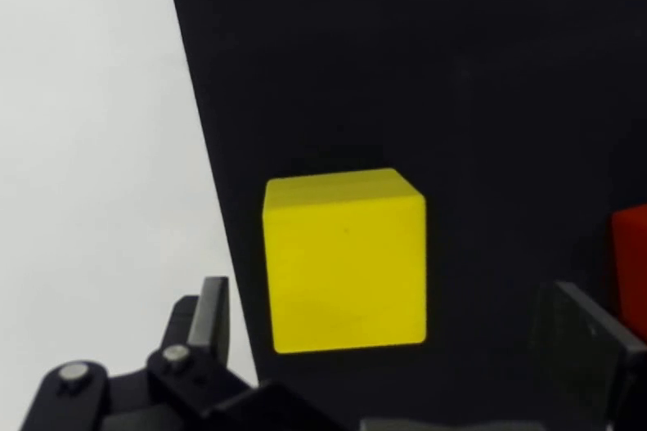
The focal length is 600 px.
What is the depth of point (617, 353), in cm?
12.5
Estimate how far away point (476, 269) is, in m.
0.24
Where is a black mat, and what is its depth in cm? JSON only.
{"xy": [491, 82], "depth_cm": 22.3}
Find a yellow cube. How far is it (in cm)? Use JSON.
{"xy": [347, 276], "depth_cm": 19.0}
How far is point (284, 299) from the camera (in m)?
0.19
